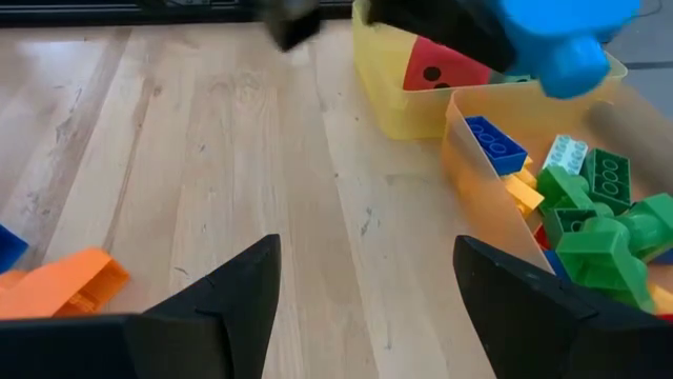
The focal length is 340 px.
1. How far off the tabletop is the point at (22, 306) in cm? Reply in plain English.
Measured up from the tabletop, the point at (22, 306) is at 3.1 cm.
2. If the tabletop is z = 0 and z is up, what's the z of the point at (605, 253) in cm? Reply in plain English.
Measured up from the tabletop, the point at (605, 253) is at 7.2 cm.
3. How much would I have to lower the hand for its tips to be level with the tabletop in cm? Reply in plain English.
The tool tip's height over the tabletop is 15.0 cm.
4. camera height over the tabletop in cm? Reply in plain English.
The camera is 24.7 cm above the tabletop.
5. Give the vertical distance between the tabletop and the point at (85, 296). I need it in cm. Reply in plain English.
Relative to the tabletop, the height of the point at (85, 296) is 1.7 cm.
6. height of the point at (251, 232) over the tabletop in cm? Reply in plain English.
Measured up from the tabletop, the point at (251, 232) is at 0.0 cm.
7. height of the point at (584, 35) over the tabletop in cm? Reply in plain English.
The point at (584, 35) is 17.5 cm above the tabletop.
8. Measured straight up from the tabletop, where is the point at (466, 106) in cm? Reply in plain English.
Measured up from the tabletop, the point at (466, 106) is at 5.1 cm.
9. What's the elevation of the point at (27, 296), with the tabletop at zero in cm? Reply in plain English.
Measured up from the tabletop, the point at (27, 296) is at 3.0 cm.
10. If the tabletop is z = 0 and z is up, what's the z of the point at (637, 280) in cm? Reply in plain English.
Measured up from the tabletop, the point at (637, 280) is at 5.9 cm.
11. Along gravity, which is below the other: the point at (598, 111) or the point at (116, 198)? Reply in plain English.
Of the point at (598, 111) and the point at (116, 198), the point at (116, 198) is lower.
